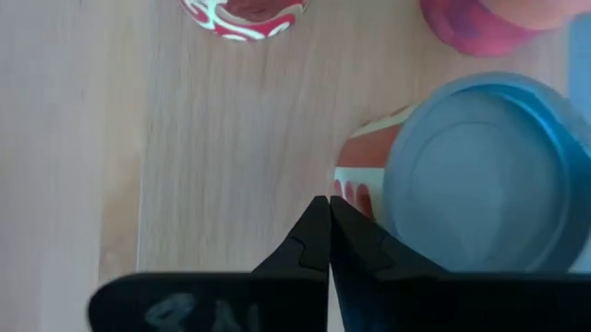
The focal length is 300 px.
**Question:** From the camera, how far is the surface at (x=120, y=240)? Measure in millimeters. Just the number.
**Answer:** 261

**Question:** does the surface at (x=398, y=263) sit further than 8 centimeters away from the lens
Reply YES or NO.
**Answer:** NO

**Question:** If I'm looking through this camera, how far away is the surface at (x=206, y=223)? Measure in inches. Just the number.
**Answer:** 5.0

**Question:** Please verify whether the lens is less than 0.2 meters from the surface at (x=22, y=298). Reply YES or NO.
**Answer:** NO

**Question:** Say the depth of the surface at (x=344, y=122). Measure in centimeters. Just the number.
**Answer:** 13.4

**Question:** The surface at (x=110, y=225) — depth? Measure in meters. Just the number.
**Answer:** 0.260

